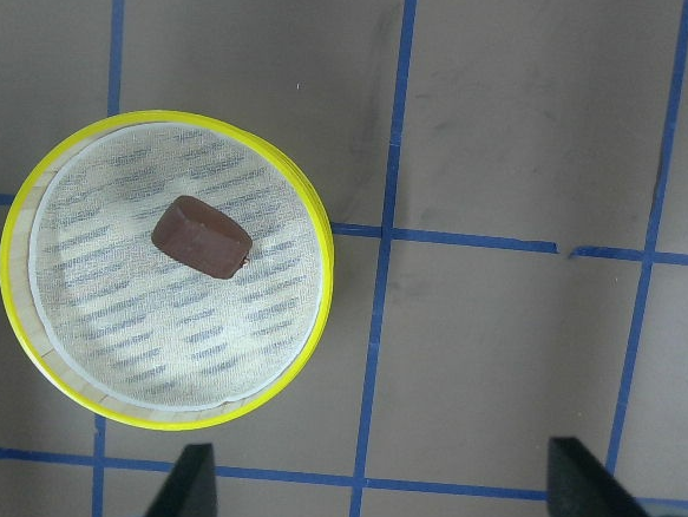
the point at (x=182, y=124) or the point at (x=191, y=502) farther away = The point at (x=182, y=124)
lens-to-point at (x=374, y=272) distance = 490 mm
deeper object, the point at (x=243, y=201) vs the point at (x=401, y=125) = The point at (x=401, y=125)
